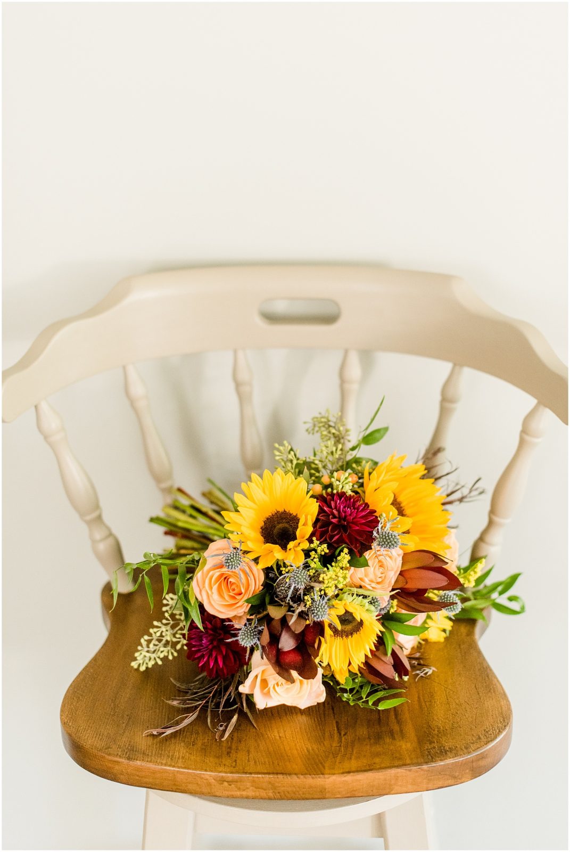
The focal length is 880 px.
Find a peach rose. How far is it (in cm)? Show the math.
Location: (280, 687)
Opposite edges: (246, 680), (325, 697)
Apparent size = sqrt((325 - 246)^2 + (697 - 680)^2) = 81 px
Physical size ≈ 7.6 cm
Distance from the camera = focal length * physical size / apparent size = 880 * 7.6 / 81 = 82.6 cm
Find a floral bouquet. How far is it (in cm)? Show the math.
Location: (313, 581)
Opposite edges: (136, 653), (480, 492)
Apparent size = sqrt((480 - 136)^2 + (653 - 492)^2) = 380 px
Physical size ≈ 35.0 cm
Distance from the camera = focal length * physical size / apparent size = 880 * 35.0 / 380 = 81.1 cm
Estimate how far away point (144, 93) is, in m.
0.933
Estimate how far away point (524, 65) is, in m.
0.918
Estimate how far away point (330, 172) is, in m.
0.968
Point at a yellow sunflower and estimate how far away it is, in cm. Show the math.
Location: (409, 504)
Opposite edges: (378, 464), (446, 552)
Apparent size = sqrt((446 - 378)^2 + (552 - 464)^2) = 111 px
Physical size ≈ 10.4 cm
Distance from the camera = focal length * physical size / apparent size = 880 * 10.4 / 111 = 82.5 cm
